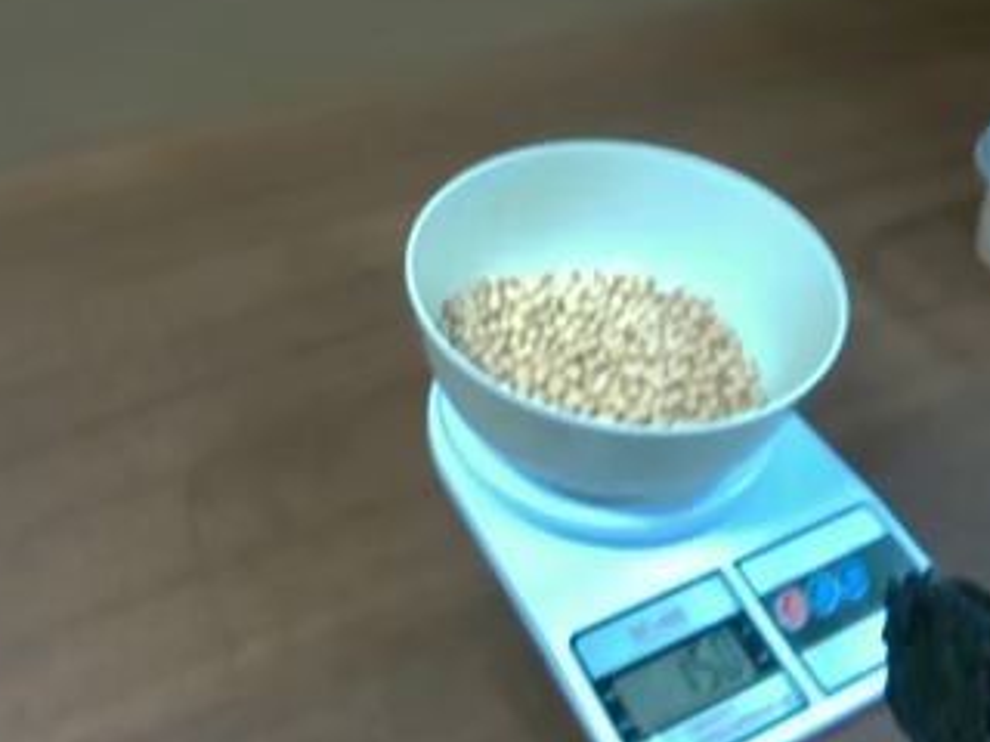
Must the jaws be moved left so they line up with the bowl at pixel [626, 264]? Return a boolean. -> false
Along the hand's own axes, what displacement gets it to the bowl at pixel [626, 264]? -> right 3.3 inches, down 5.2 inches and forward 13.7 inches
